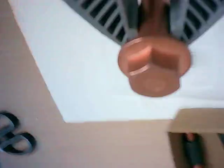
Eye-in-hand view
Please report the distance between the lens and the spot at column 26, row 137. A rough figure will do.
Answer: Depth: 25 cm.
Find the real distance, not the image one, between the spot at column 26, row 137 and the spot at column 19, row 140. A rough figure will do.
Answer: It comes to 1 cm.
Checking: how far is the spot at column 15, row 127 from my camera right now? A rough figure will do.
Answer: Roughly 25 cm from the viewpoint.
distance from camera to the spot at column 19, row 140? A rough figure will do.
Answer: That's 24 cm.
